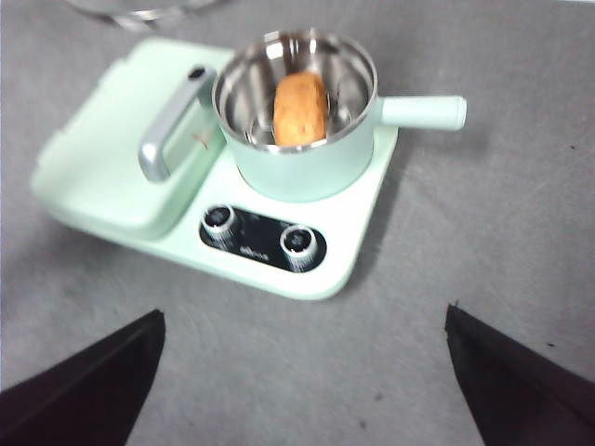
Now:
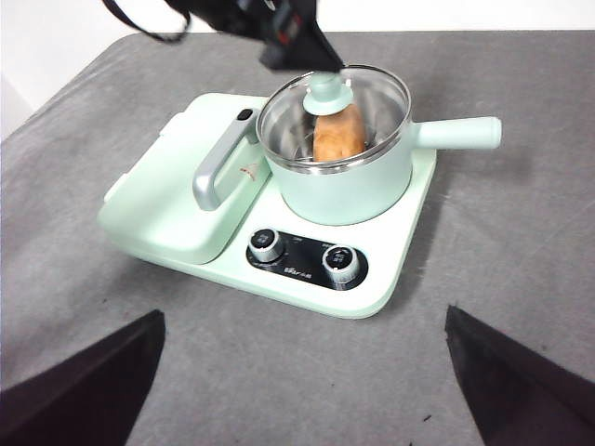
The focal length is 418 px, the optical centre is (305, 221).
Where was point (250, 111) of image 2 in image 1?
[202, 70]
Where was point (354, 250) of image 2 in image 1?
[313, 231]
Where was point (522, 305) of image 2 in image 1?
[471, 286]
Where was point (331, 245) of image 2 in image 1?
[289, 225]
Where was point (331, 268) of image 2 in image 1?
[288, 251]
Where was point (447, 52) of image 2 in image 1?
[413, 10]
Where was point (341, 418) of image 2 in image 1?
[296, 397]
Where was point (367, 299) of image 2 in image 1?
[324, 283]
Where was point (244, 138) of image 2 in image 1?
[196, 101]
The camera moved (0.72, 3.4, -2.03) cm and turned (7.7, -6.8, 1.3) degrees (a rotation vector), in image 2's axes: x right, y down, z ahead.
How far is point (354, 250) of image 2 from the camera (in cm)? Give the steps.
In image 1: (313, 231)
Lens distortion: small
With the camera's turn undone = (313, 231) rotated by (-7.7, 6.8, -1.3) degrees = (364, 287)
Shift in y = 287 - 250 = 37 px
Pixels from centre = 287 - 221 = 66 px
Depth = (focal length * move down - pixels from centre * move ahead) / shift = (418 * 3.4 - 66 * (-2.03)) / 37 = (1421.2 - (-133.98)) / 37 = 1555.18 / 37 = 42.0 cm
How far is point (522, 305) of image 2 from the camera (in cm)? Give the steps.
In image 1: (471, 286)
Lens distortion: small
With the camera's turn undone = (471, 286) rotated by (-7.7, 6.8, -1.3) degrees = (540, 346)
Shift in y = 346 - 305 = 41 px
Pixels from centre = 346 - 221 = 125 px
Depth = (focal length * move down - pixels from centre * move ahead) / shift = (418 * 3.4 - 125 * (-2.03)) / 41 = (1421.2 - (-253.75)) / 41 = 1674.95 / 41 = 40.9 cm
